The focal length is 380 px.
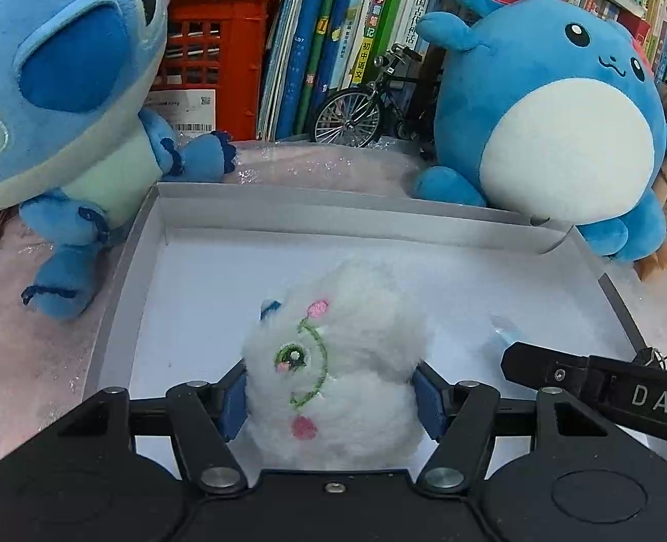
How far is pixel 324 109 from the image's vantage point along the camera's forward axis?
288 mm

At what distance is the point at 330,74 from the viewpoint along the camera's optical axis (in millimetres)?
275

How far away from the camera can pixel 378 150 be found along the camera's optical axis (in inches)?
12.23

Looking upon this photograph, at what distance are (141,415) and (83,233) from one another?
11.5cm

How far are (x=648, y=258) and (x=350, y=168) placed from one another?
0.314 m

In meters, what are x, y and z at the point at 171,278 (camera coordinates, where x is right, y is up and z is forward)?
(-0.086, -0.004, 0.189)

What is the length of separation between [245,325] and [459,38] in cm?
21.9

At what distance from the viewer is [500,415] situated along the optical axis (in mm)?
87

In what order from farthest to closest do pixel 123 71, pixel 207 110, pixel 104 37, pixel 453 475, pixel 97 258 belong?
pixel 207 110
pixel 97 258
pixel 123 71
pixel 104 37
pixel 453 475

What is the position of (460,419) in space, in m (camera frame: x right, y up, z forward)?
(0.029, -0.035, 0.080)

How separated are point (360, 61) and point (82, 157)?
222mm

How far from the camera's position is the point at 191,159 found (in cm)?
21.2

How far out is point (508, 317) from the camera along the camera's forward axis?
0.709 feet

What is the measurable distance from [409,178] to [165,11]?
21.6 centimetres

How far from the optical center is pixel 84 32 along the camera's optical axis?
3.53 inches

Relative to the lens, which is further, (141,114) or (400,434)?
(141,114)

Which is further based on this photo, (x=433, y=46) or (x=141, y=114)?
(x=433, y=46)

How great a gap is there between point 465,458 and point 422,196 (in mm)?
229

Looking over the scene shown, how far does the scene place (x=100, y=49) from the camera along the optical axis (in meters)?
0.100

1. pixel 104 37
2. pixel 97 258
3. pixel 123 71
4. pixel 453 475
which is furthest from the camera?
pixel 97 258

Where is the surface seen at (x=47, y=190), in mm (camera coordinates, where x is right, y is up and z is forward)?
(-131, 37, 135)

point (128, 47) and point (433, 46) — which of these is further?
point (433, 46)

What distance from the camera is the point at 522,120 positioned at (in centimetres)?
20.4
